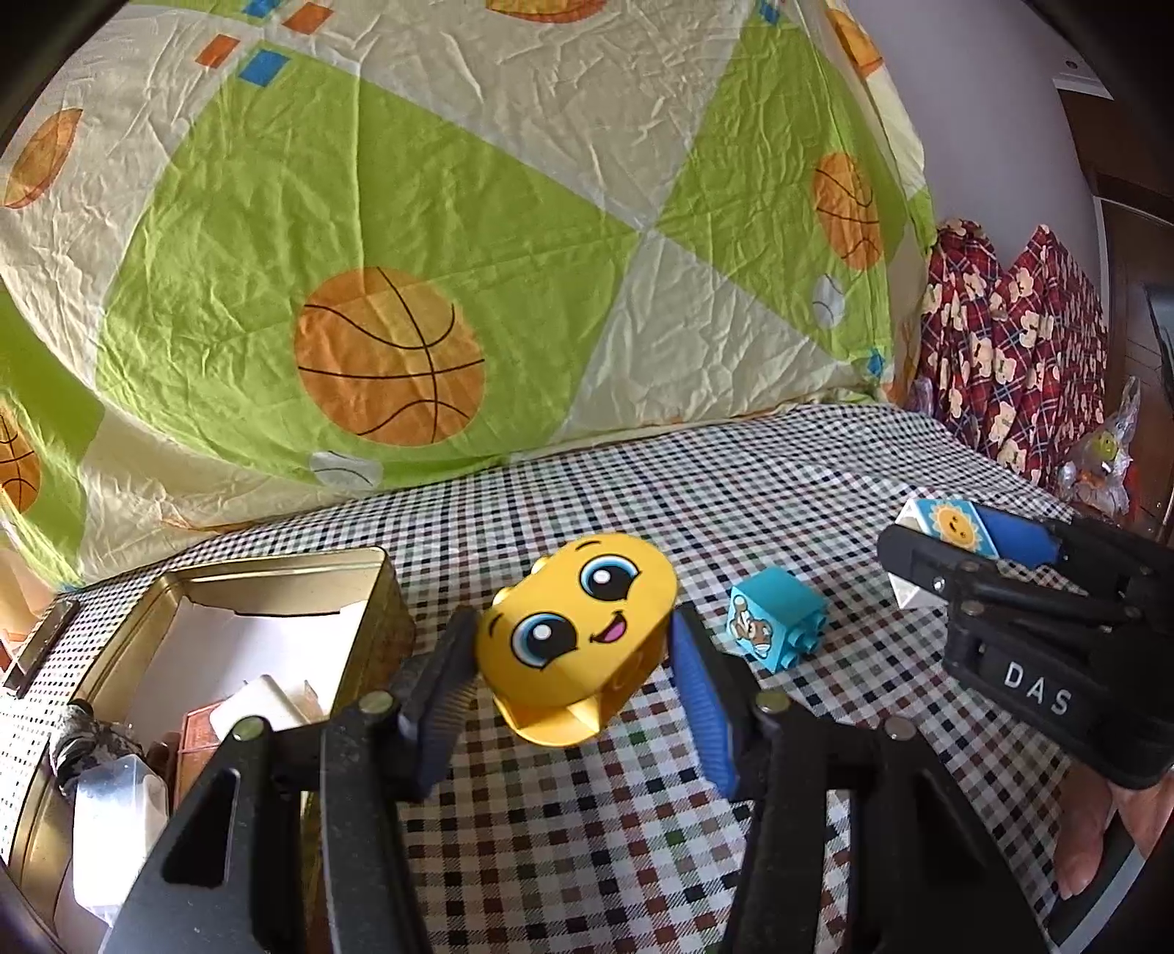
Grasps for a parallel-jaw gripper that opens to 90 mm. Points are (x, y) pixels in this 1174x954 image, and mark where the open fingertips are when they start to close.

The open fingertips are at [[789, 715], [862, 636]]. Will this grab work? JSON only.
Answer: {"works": false, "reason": "misses"}

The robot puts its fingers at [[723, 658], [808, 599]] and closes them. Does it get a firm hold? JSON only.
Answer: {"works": true}

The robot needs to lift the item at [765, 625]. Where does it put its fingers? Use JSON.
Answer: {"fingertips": [[713, 599], [825, 679]]}

